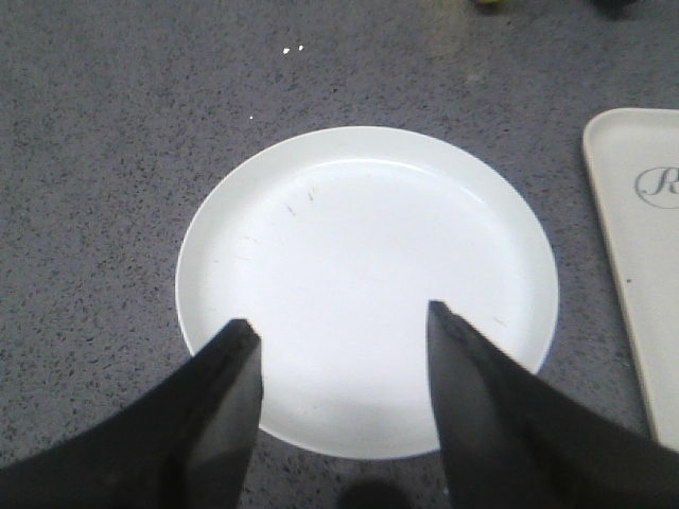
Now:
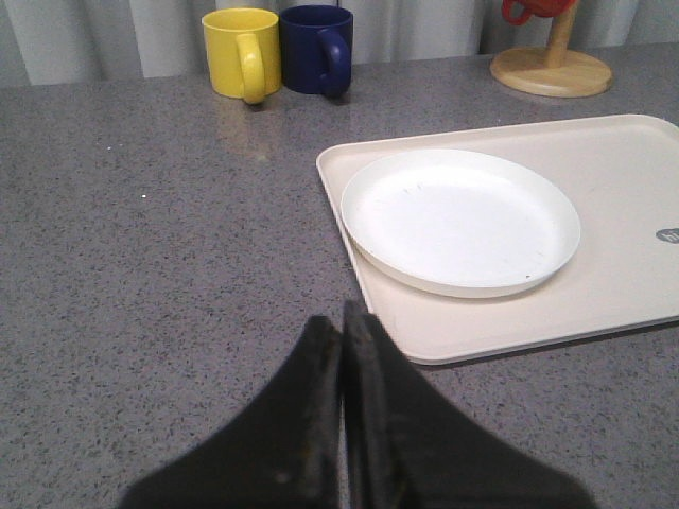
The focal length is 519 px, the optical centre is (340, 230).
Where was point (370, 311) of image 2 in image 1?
hidden
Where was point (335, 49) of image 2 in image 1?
out of view
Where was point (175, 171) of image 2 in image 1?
[367, 107]
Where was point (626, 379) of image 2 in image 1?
out of view
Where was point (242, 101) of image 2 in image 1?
out of view
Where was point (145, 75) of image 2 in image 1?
out of view
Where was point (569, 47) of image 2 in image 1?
out of view
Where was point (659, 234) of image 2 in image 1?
out of view
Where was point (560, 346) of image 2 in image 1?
out of view
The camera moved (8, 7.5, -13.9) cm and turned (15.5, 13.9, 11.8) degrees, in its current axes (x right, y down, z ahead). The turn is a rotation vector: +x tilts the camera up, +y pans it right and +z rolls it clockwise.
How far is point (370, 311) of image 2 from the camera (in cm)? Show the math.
In image 1: hidden, so can't triangulate
Estimated depth ~ 34.1 cm
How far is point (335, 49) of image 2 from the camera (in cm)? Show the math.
In image 1: out of view, so can't triangulate
Estimated depth ~ 57.0 cm
